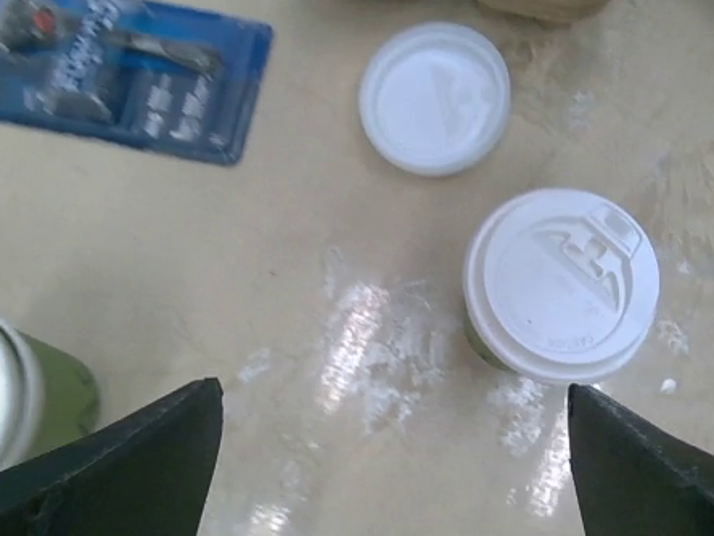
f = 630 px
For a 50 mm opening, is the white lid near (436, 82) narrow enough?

Nope.

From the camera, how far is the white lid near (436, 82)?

About 394 mm.

